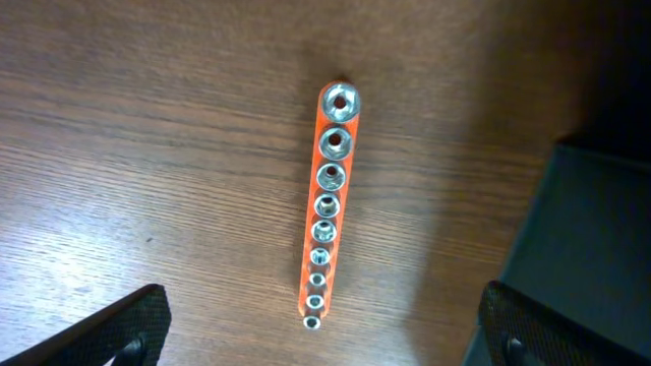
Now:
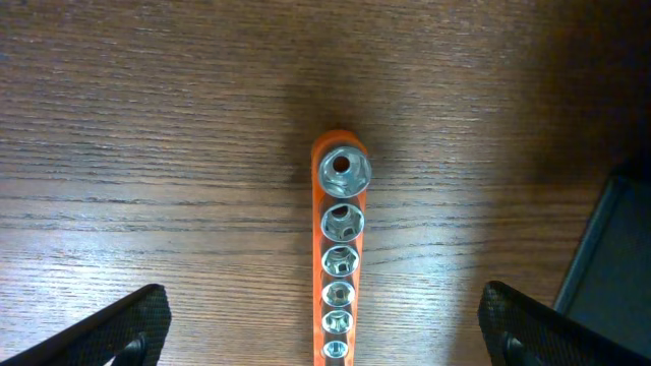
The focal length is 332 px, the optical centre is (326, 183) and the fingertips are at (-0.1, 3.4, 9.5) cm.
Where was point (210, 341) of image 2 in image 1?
[217, 251]
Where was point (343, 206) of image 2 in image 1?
[338, 133]
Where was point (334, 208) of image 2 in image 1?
[330, 133]
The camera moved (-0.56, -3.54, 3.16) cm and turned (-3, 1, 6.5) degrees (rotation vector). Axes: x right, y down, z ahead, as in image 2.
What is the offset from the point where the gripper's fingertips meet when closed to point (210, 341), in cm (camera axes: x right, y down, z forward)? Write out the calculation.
In image 1: (217, 251)
Lens distortion: small
Corrected for the turn = (217, 251) rotated by (3, -1, -6.5) degrees = (219, 246)
Shift in y = 246 − 341 = -95 px
Pixels from centre = 246 − 183 = 63 px
Depth = (focal length × move down − pixels from centre × move ahead) ÷ shift = (332 × (-3.54) − 63 × 3.16) ÷ (-95) = (-1175.28 − 199.08) ÷ (-95) = -1374.36 ÷ (-95) = 14.5 cm
Right of the camera = (x − centre x) × depth ÷ focal length = (210 − 326) × 14.5 ÷ 332 = -5.1 cm
Down from the camera = (y − centre y) × depth ÷ focal length = (341 − 183) × 14.5 ÷ 332 = 6.9 cm
From the fingertips = (right, down, depth) − fingertips = (-5.1, 6.9, 14.5) − (-0.1, 3.4, 9.5) = (-5.0, 3.5, 5.0) cm
Is that point where the fingertips would close? no
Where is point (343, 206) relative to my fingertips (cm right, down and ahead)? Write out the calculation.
In image 1: (338, 133)
Lens distortion: small
Corrected for the turn = (338, 133) rotated by (3, -1, -6.5) degrees = (326, 114)
Shift in y = 114 − 206 = -92 px
Pixels from centre = 114 − 183 = -69 px
Depth = (focal length × move down − pixels from centre × move ahead) ÷ shift = (332 × (-3.54) − (-69) × 3.16) ÷ (-92) = (-1175.28 − (-218.04)) ÷ (-92) = -957.24 ÷ (-92) = 10.4 cm
Right of the camera = (x − centre x) × depth ÷ focal length = (343 − 326) × 10.4 ÷ 332 = 0.5 cm
Down from the camera = (y − centre y) × depth ÷ focal length = (206 − 183) × 10.4 ÷ 332 = 0.7 cm
From the fingertips = (right, down, depth) − fingertips = (0.5, 0.7, 10.4) − (-0.1, 3.4, 9.5) = (0.6, -2.7, 0.9) cm
Is that point where the fingertips would close? no
